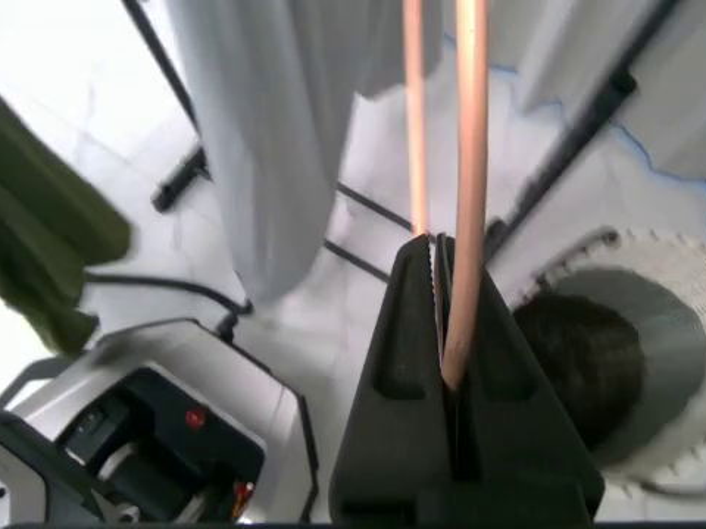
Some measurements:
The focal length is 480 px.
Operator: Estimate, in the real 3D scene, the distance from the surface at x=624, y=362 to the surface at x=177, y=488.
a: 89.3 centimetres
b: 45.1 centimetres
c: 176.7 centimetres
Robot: a: 89.3 centimetres
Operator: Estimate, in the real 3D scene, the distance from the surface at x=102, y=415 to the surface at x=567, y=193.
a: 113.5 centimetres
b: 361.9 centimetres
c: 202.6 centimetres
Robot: a: 113.5 centimetres
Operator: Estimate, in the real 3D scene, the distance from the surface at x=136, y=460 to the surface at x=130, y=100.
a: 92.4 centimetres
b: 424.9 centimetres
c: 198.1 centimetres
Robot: a: 92.4 centimetres
